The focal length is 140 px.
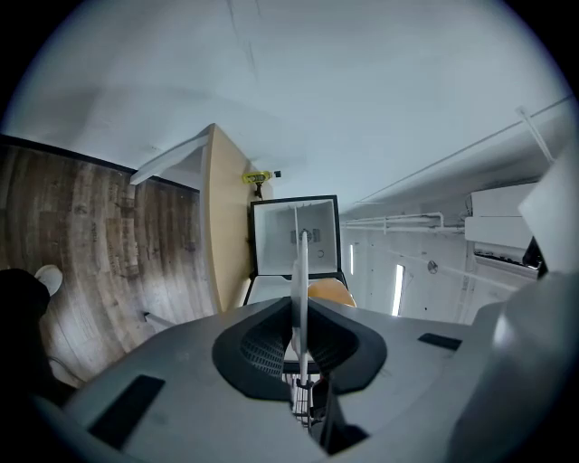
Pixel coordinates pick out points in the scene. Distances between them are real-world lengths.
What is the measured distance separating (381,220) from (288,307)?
306.8 centimetres

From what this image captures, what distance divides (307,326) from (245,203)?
0.678m

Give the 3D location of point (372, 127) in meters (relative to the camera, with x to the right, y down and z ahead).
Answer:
(0.349, -0.445, 0.457)

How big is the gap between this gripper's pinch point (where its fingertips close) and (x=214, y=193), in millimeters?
459

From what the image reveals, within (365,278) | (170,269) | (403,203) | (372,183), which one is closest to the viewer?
(170,269)

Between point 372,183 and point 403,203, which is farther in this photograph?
point 403,203

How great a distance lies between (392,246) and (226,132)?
13.325 feet

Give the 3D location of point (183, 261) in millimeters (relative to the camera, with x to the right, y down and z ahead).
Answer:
(-902, 263, 949)

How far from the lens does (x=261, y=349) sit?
0.066 m

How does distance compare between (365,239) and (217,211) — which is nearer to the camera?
(217,211)

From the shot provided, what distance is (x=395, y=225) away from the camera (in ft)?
7.020

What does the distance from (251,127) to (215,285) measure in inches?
23.93

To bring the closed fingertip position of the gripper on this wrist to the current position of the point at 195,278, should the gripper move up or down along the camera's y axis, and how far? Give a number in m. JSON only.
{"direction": "down", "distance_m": 0.383}

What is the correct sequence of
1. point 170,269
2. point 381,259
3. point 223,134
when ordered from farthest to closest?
point 381,259, point 170,269, point 223,134

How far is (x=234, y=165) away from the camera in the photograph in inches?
22.33

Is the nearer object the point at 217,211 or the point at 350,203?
the point at 217,211

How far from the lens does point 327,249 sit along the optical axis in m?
0.828

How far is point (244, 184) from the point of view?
0.673 metres

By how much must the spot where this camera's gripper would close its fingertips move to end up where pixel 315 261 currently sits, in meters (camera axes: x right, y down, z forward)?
(0.141, 0.144, 0.725)

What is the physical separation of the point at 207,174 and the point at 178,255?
89.9 centimetres

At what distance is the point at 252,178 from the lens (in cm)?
64.1

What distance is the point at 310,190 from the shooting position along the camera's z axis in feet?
5.071

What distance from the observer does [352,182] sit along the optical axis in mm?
1263

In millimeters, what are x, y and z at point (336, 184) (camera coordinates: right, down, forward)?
(459, -479, 1331)

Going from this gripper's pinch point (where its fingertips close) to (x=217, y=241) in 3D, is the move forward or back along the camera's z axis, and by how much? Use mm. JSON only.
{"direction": "forward", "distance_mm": 326}

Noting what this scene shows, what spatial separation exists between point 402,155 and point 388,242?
3391mm

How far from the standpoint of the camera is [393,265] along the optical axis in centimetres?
304.3
